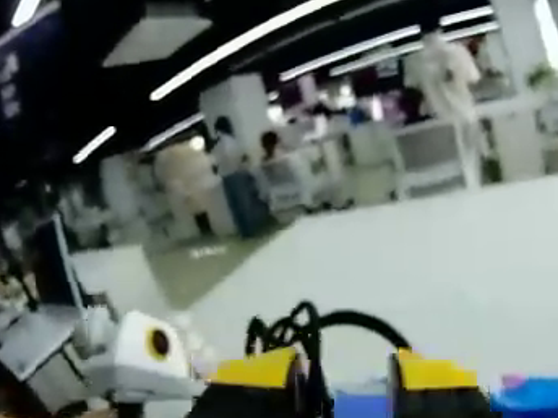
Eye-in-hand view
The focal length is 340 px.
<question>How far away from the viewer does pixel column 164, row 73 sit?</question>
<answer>455 cm</answer>
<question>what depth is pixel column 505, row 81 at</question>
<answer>404 cm</answer>
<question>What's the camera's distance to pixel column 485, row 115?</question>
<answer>255 cm</answer>
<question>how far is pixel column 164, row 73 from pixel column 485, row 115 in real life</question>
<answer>418 cm</answer>
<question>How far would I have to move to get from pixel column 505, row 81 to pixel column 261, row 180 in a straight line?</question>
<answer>386 cm</answer>
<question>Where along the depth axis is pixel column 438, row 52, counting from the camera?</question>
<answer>219 cm</answer>
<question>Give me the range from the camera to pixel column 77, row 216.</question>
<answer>482 cm</answer>
